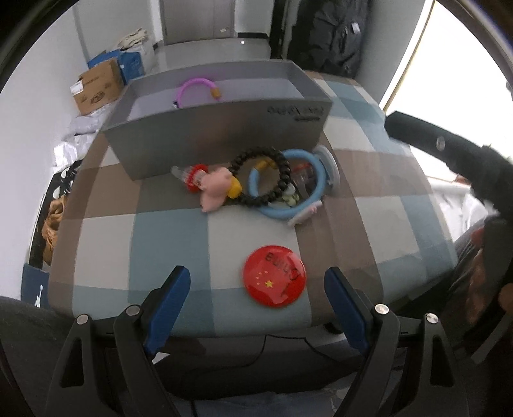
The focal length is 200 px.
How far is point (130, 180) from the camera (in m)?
0.153
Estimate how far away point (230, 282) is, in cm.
12.3
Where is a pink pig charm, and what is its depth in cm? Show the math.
Location: (216, 183)
Endpoints: (215, 169), (217, 209)
Apparent size = √((217 − 215)² + (209 − 169)²) = 40 px
Real size ≈ 2.8 cm
Distance from the camera = focal length × real size ÷ apparent size = 200 × 2.8 ÷ 40 = 14.0 cm
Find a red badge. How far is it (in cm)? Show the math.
Location: (273, 272)
Endpoints: (260, 247), (288, 304)
Apparent size = √((288 − 260)² + (304 − 247)²) = 64 px
Real size ≈ 4.1 cm
Distance from the camera = focal length × real size ÷ apparent size = 200 × 4.1 ÷ 64 = 12.8 cm
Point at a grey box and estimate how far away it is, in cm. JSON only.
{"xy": [269, 103], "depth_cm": 12.2}
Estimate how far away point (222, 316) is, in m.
0.112
